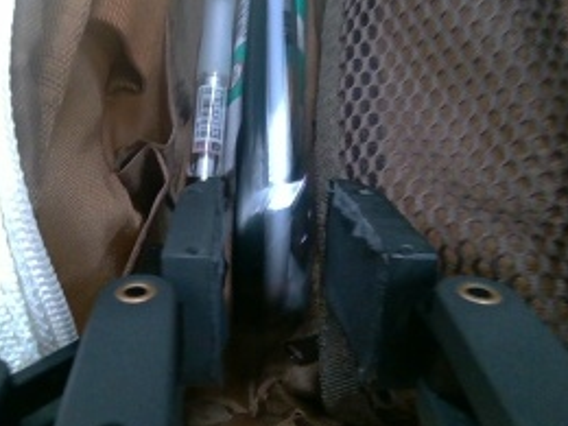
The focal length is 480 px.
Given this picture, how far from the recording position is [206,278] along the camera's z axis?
74mm

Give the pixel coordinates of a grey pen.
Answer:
(208, 90)

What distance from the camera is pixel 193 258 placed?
0.074 meters

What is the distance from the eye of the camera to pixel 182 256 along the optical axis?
0.074 meters

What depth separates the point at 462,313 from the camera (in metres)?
0.069

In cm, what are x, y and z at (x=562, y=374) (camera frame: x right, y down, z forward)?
(3.2, 1.9, 5.9)

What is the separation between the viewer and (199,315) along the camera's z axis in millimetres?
75

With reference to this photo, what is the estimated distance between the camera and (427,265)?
76 mm

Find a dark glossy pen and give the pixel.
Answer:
[269,213]

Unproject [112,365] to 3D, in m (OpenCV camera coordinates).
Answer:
(-0.021, 0.019, 0.056)

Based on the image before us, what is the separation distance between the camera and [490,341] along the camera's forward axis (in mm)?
64

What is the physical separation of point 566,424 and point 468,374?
0.47 inches

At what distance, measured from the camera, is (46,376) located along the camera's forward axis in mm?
63
